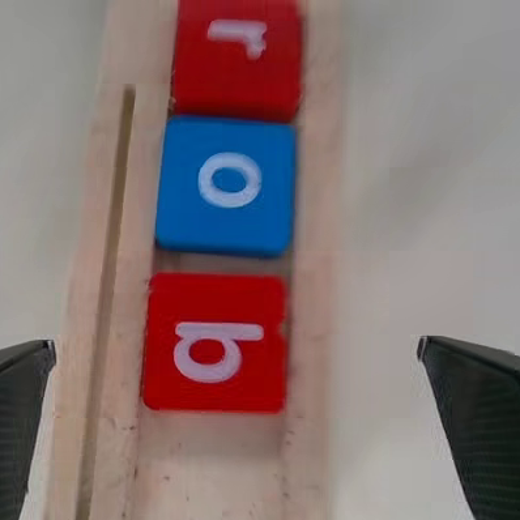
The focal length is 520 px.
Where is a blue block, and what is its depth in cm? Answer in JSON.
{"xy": [226, 186], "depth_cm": 12.7}
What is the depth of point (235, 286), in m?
0.120
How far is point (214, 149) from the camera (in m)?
0.128
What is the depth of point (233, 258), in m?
0.131
